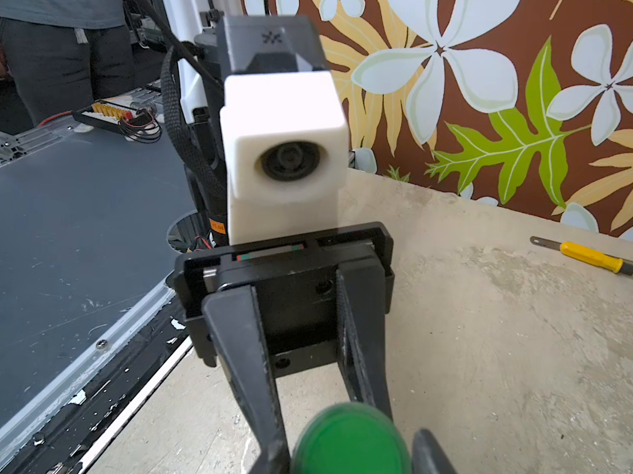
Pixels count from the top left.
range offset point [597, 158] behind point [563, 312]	4.0 inches
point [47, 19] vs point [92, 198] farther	point [47, 19]
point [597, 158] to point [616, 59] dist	5.0 inches
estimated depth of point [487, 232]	19.1 inches
